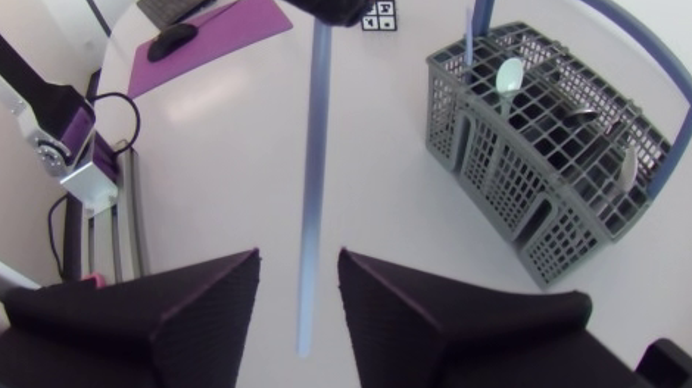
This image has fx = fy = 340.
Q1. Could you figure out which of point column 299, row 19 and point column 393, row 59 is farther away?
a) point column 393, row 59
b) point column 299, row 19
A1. b

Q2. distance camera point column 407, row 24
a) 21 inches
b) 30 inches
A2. a

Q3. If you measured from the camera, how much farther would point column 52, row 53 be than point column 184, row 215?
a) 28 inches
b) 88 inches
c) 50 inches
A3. c

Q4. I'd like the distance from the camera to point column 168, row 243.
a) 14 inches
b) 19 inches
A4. a

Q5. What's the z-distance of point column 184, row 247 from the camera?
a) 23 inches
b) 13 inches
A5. b

